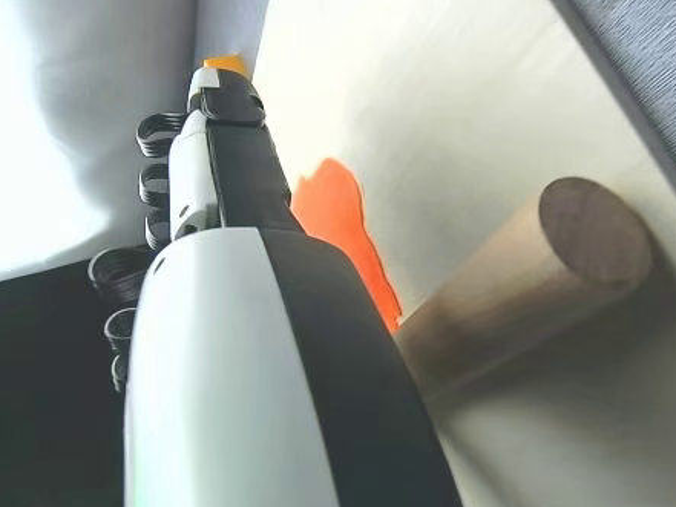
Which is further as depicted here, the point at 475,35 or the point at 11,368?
the point at 11,368

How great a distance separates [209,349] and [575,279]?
0.067 meters

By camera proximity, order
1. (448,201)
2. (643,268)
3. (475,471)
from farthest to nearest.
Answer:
(475,471) → (448,201) → (643,268)

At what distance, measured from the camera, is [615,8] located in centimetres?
10.0

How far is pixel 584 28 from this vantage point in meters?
0.106

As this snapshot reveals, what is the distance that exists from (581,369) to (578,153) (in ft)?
0.183

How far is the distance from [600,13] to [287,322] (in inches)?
3.68

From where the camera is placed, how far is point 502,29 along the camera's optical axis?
11.9 cm

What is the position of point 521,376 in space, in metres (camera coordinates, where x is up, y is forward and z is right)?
(-0.037, 0.143, 0.056)

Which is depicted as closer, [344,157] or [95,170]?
[344,157]

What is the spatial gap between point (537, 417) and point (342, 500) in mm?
111

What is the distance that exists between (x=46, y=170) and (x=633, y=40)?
37.2 centimetres

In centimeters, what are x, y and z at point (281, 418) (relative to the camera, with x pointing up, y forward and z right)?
(-2.0, 5.6, -0.7)

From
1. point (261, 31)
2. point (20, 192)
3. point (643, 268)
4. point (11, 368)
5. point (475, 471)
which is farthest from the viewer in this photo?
point (11, 368)

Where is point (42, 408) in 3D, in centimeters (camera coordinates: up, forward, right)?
(-16.9, 51.2, -32.5)

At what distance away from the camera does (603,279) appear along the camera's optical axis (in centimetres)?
8.9

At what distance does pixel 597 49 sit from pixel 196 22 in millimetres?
264

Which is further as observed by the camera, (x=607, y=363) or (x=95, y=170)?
(x=95, y=170)

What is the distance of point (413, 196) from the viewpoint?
0.544 feet

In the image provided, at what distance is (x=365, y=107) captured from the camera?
0.175 meters

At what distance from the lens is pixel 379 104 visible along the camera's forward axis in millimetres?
168

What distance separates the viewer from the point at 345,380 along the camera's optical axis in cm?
6.1

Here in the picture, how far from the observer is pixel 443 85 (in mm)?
140
